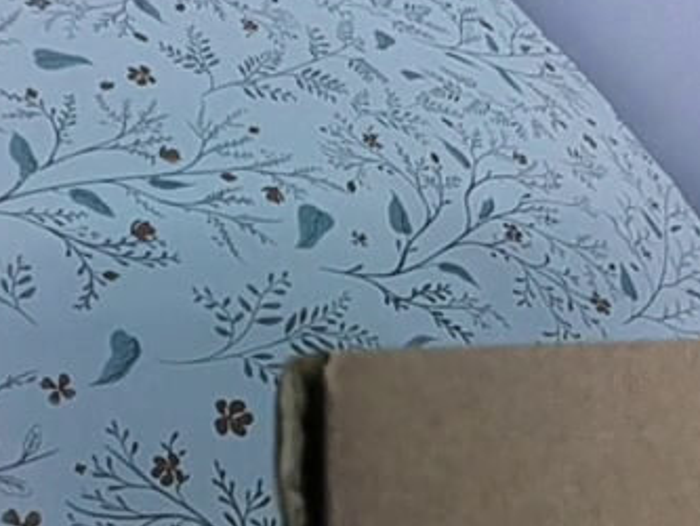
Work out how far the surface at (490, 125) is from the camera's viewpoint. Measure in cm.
about 52.4 cm
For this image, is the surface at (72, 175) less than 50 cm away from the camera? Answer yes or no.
yes
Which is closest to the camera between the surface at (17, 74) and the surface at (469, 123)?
the surface at (17, 74)
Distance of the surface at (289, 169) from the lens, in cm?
about 37.8 cm
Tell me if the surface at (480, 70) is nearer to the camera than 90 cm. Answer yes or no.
yes
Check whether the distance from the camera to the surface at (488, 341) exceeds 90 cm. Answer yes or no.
no
